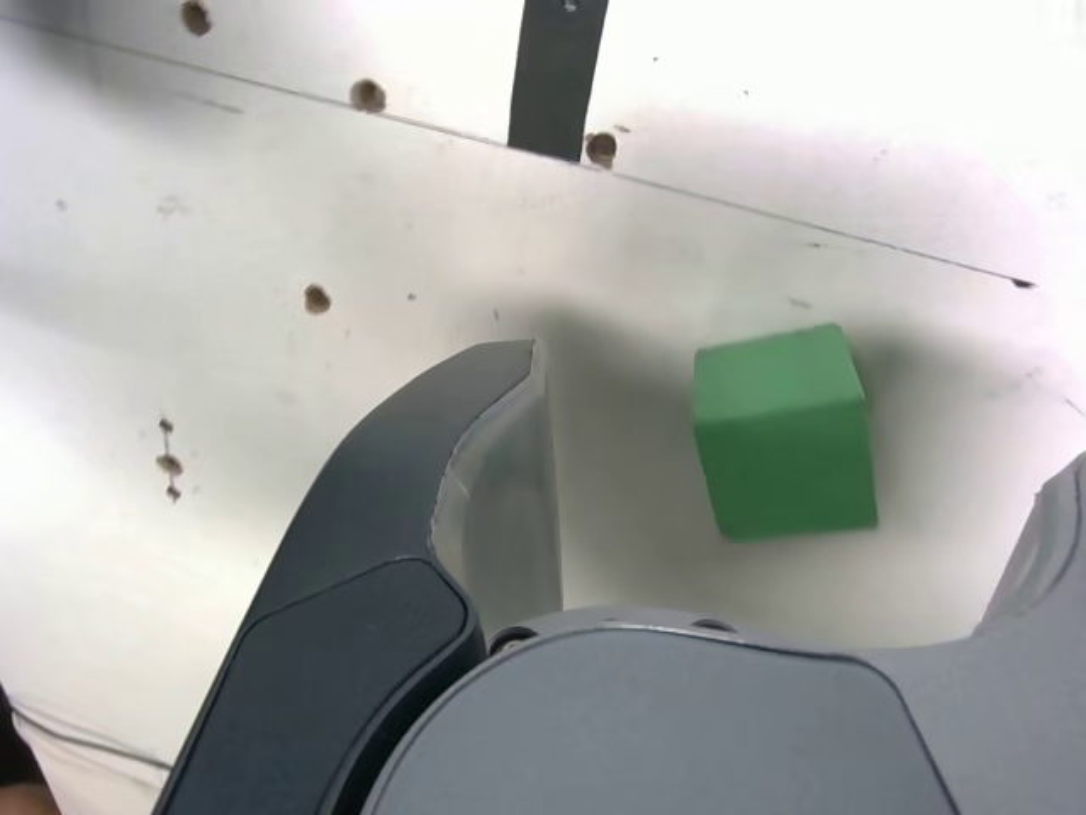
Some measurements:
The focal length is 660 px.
Q: Which way would you flick the thin black strip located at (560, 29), left or right from the camera's view, to shrink its gap to the green cube located at (783, 437)? Return JSON.
A: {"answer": "right"}
Q: Suppose the image were accidentally flipped horizontally. Would the thin black strip then show up to the left or right of the green cube located at (783, 437)? Return JSON.
A: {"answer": "right"}
Q: If this photo were rotated 180 degrees, which would then sit nearer the top edge, the thin black strip or the green cube located at (783, 437)? Return JSON.
A: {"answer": "the green cube"}
